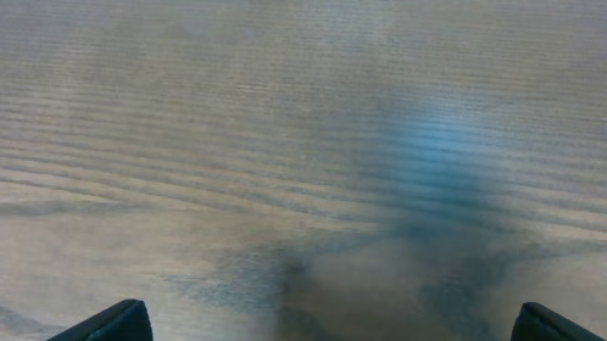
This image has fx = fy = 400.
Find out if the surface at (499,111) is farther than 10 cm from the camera Yep.
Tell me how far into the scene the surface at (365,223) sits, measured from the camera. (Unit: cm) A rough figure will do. Around 20 cm.
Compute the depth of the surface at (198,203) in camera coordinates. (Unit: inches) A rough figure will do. Around 8 in.
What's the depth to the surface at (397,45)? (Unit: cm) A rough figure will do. Around 25 cm.
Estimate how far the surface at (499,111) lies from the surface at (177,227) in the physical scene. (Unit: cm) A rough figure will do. Around 19 cm.
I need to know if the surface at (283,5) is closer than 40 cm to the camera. Yep.
